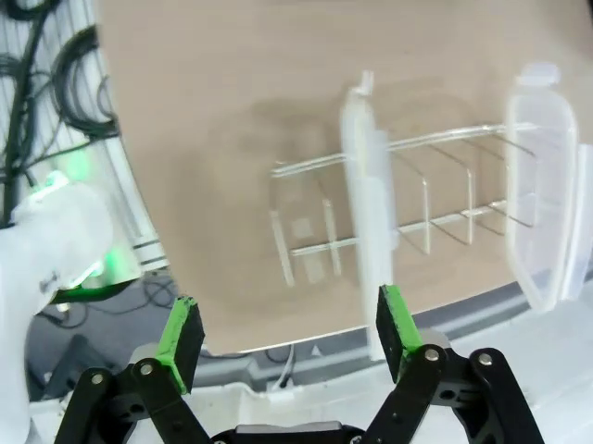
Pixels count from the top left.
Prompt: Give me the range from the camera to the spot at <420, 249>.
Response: 13.5 in

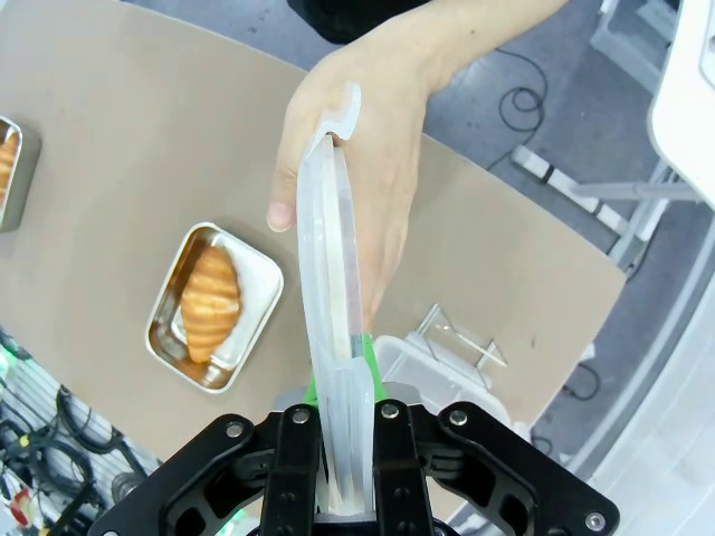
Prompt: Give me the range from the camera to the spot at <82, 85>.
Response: 20.2 in

